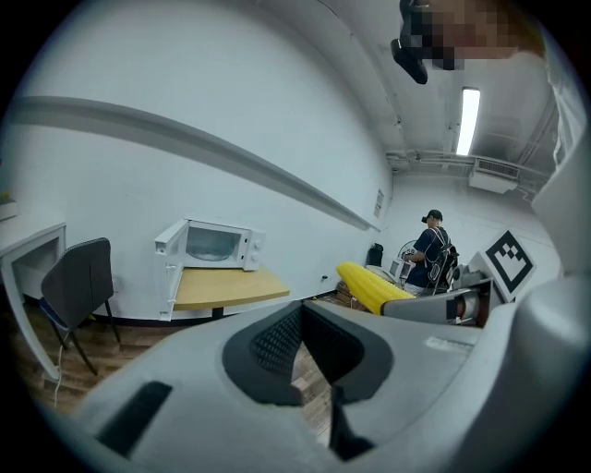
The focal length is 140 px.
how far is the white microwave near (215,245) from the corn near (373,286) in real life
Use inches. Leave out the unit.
39.5
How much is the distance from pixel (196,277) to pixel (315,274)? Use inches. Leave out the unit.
62.8
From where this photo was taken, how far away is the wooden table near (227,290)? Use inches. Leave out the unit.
22.2
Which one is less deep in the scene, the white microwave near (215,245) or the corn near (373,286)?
corn
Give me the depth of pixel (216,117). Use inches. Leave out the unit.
25.7
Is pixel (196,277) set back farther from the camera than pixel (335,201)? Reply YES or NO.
NO
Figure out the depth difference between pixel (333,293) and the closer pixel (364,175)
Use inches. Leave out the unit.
17.6
